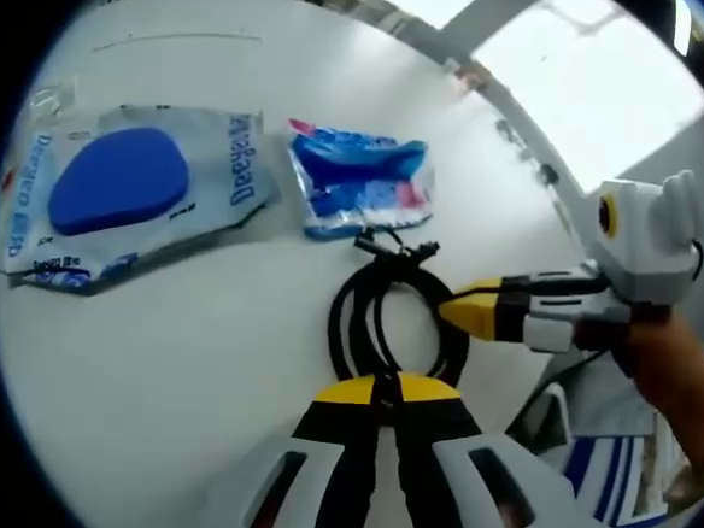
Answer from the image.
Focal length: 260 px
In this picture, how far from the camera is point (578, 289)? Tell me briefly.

The distance from the camera to point (578, 289) is 12.5 centimeters.

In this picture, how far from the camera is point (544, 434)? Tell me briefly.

The distance from the camera to point (544, 434) is 47.7 centimeters.

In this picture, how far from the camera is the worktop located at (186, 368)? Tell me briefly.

The distance from the camera to the worktop located at (186, 368) is 9.8 centimeters.

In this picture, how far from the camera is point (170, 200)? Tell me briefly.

The distance from the camera to point (170, 200) is 11.6 centimeters.

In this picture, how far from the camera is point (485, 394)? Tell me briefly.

The distance from the camera to point (485, 394) is 18.1 centimeters.

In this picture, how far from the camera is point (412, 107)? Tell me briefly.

The distance from the camera to point (412, 107) is 36.9 centimeters.

